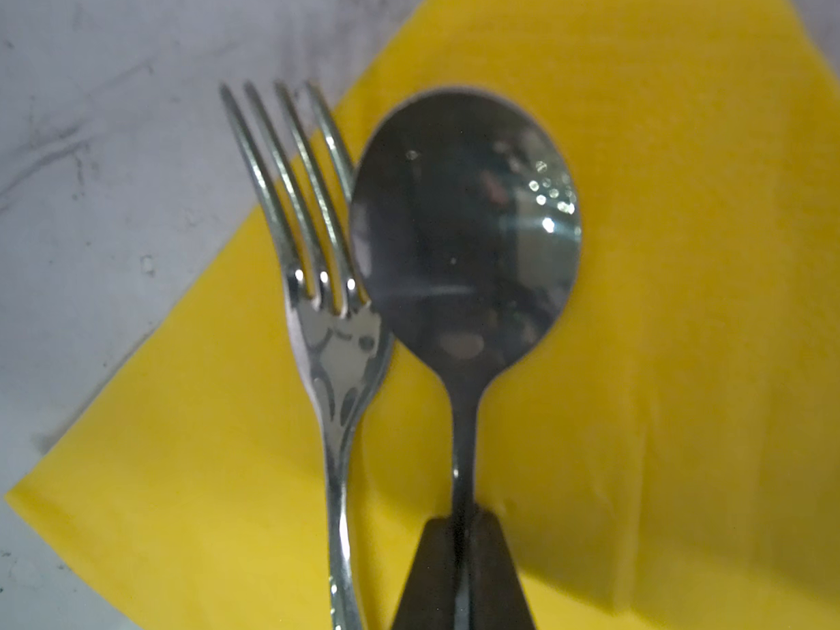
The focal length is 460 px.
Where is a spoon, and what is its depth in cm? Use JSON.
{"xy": [467, 231], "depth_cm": 7.2}
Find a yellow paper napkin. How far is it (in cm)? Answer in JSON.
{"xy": [799, 478], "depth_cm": 7.5}
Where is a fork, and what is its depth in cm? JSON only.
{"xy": [339, 336], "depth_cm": 9.0}
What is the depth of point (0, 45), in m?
0.097
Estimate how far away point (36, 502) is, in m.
0.135
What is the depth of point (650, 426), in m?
0.079
